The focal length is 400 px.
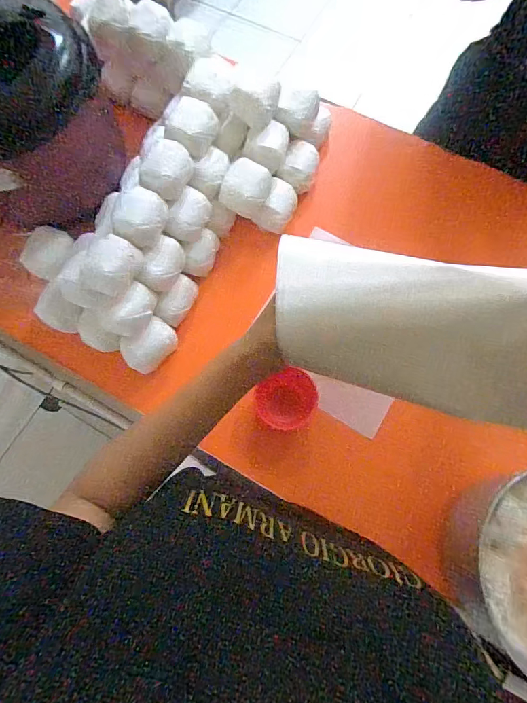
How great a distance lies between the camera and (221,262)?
2.248 ft

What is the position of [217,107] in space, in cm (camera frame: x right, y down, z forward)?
(-7.6, -40.1, 64.7)

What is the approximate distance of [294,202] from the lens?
0.695m

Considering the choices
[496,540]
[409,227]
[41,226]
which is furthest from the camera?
[409,227]

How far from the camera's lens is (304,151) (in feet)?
2.309

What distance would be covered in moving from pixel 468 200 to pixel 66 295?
0.748m

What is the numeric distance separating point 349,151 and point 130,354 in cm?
55.3

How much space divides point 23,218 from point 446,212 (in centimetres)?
77.3

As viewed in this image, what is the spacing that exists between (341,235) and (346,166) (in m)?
0.130

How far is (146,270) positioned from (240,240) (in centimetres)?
18.5

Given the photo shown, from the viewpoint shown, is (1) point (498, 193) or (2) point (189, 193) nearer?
(2) point (189, 193)

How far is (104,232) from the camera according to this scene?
0.575 metres

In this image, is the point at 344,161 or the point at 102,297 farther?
the point at 344,161

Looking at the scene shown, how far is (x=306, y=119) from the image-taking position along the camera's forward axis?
0.697m

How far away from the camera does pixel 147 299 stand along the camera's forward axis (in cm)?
59.9

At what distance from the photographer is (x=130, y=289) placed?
57.5cm

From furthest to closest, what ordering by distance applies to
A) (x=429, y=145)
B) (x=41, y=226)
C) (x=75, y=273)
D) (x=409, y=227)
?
(x=409, y=227), (x=429, y=145), (x=41, y=226), (x=75, y=273)

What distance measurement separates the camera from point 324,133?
74.2 centimetres

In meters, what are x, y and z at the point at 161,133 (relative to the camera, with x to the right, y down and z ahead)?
(-0.165, -0.350, 0.630)

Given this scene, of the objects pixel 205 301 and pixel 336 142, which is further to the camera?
pixel 336 142

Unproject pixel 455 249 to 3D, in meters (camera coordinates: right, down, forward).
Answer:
(0.387, -0.209, 0.829)

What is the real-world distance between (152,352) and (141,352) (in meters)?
0.016

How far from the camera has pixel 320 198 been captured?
30.92 inches
